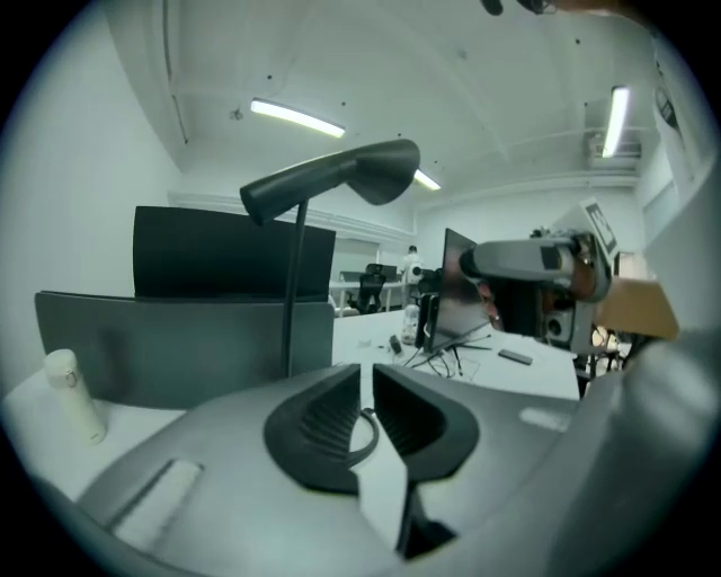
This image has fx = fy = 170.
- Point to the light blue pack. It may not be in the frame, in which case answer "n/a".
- n/a
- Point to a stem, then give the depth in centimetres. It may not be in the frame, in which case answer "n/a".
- (290, 303), 19.3 cm
